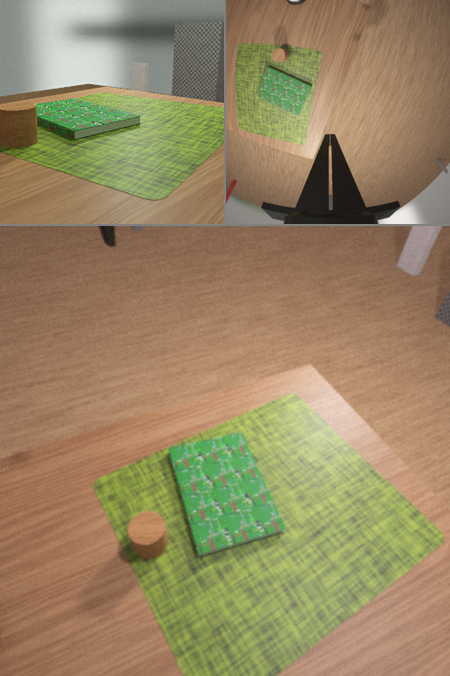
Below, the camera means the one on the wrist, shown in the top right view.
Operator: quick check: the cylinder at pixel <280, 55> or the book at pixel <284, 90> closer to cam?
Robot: The cylinder
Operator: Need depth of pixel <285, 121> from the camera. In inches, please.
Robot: About 20.4 in
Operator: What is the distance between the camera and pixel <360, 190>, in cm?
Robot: About 228.6 cm
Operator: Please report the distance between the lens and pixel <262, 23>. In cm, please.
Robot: About 33.1 cm
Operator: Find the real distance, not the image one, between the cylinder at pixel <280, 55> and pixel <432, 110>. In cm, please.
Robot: About 215.3 cm
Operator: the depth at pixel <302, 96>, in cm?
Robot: About 46.4 cm
